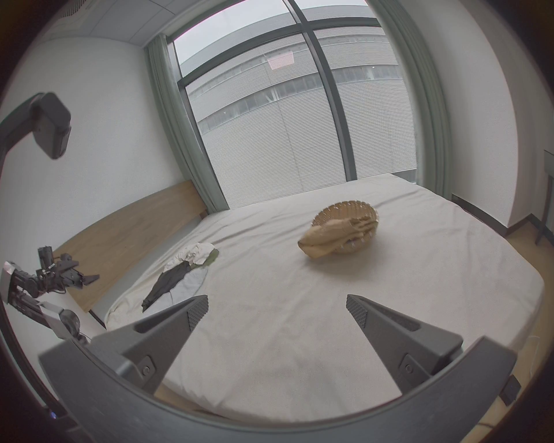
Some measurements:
> Point 262,285 is less than 90 cm from camera, true?
Yes.
> how far away is point 220,297 from the camera in this shot
Its depth is about 50.7 cm.
> Judge whether point 212,228 lies more than 80 cm away from the camera.
Yes.
> From the camera, how far is point 243,267?
63.0 cm, roughly.
> How much distance lies between point 208,212 and point 262,285, point to point?
They're about 142.8 cm apart.
> Camera distance of point 343,116?
Approximately 102.9 cm.
> camera distance: point 208,212 less than point 322,87?
No.
